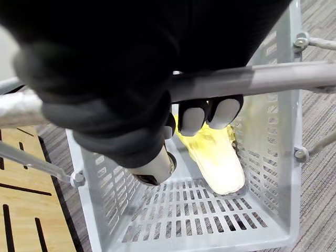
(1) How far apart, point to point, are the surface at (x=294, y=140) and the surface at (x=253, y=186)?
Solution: Approximately 0.125 m
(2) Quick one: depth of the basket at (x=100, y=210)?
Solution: Approximately 0.198 m
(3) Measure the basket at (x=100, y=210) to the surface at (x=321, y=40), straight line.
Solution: Approximately 0.284 m
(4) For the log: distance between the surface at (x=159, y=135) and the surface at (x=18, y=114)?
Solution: Approximately 0.083 m
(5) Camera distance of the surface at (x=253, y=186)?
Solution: Approximately 0.271 m
